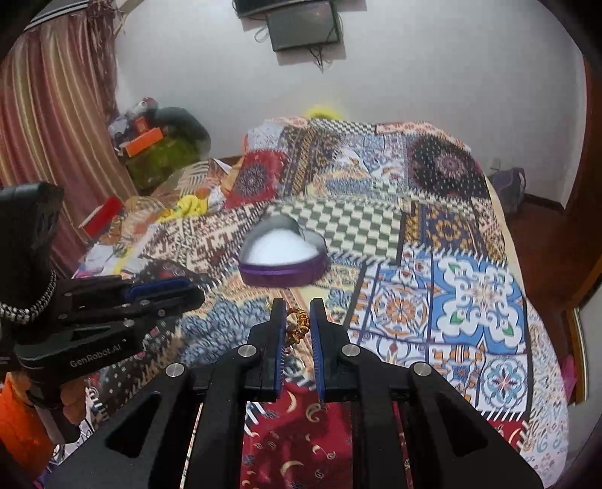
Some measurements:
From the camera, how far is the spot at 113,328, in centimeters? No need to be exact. about 9 cm
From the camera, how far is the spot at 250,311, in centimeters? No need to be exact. about 23 cm
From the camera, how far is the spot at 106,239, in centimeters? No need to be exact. about 76 cm
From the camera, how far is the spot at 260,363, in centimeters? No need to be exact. about 7 cm
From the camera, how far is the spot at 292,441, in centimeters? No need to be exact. about 11 cm
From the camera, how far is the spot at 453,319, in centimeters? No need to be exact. about 19 cm
